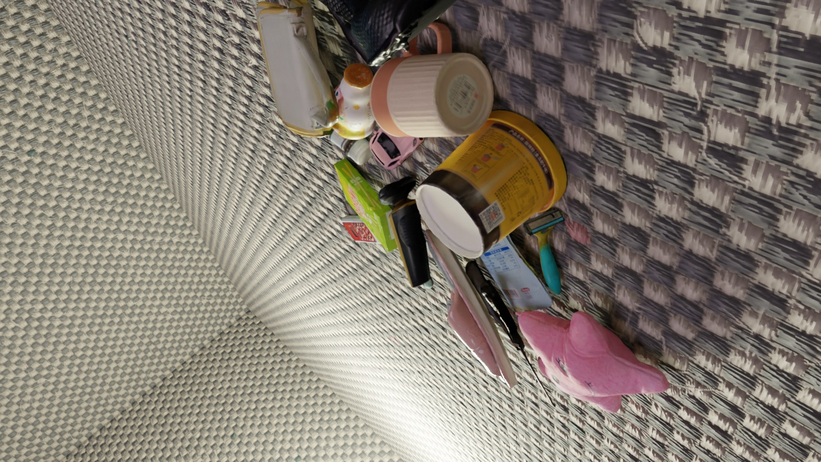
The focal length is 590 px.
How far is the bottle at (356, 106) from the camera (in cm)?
74.8
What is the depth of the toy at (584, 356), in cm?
72.3
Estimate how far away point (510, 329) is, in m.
0.785
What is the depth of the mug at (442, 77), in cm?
59.5
